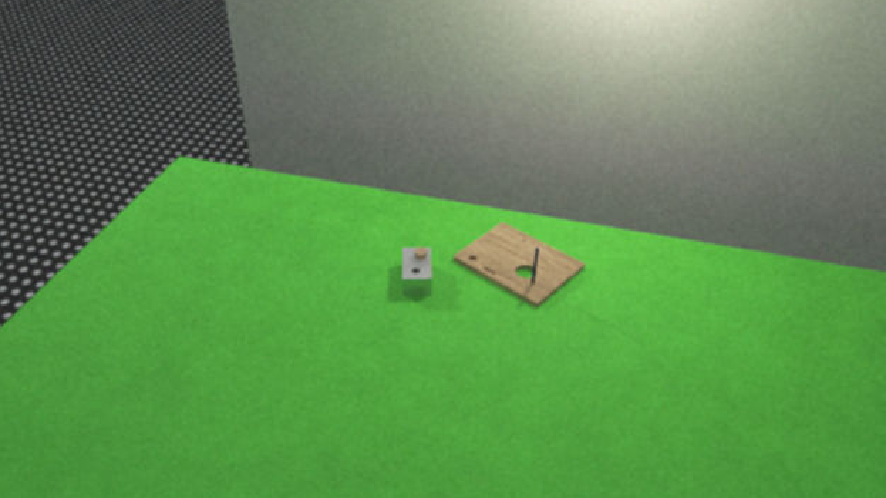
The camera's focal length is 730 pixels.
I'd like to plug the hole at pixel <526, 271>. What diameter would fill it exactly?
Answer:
approximately 3 cm
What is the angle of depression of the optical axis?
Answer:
approximately 38°
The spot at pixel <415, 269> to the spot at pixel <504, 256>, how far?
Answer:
approximately 15 cm
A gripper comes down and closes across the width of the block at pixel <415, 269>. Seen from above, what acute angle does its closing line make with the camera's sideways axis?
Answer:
approximately 3°
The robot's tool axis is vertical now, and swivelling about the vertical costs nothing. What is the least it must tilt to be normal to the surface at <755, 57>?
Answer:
approximately 90°
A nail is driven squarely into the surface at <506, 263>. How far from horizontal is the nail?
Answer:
approximately 90°
